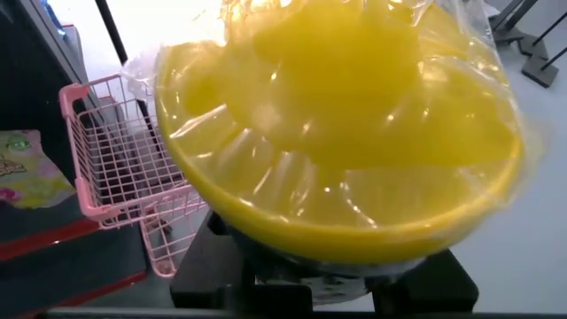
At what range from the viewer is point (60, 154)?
2.109 feet

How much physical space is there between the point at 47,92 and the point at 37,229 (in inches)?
12.15

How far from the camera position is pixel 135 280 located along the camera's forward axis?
1025 millimetres

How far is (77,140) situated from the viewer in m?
0.564

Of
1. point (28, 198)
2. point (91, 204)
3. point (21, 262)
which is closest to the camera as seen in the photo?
point (91, 204)

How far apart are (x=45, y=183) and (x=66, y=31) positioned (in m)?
0.577

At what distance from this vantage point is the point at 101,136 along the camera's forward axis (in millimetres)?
665

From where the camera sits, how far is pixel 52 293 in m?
0.922

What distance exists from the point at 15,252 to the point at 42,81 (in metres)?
0.382

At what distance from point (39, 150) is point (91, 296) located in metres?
0.651

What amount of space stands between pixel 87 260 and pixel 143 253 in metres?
0.175

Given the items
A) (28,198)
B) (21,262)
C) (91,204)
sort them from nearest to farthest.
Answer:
(91,204)
(28,198)
(21,262)

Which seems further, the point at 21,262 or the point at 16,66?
the point at 21,262

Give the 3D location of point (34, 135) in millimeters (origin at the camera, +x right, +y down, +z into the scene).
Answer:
(-471, -48, 555)

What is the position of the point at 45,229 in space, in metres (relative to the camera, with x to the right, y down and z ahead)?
(-0.528, 0.155, 0.653)

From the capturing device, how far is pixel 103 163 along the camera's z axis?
0.617m

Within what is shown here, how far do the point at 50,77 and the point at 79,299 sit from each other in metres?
0.722

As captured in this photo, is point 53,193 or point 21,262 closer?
point 53,193

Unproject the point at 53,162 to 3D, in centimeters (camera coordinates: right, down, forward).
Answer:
(-49.6, 0.5, 63.3)

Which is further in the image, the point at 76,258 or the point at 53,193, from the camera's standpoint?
the point at 76,258

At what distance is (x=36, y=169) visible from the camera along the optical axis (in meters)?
0.590

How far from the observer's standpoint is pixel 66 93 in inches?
23.26

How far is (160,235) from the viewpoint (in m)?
1.148
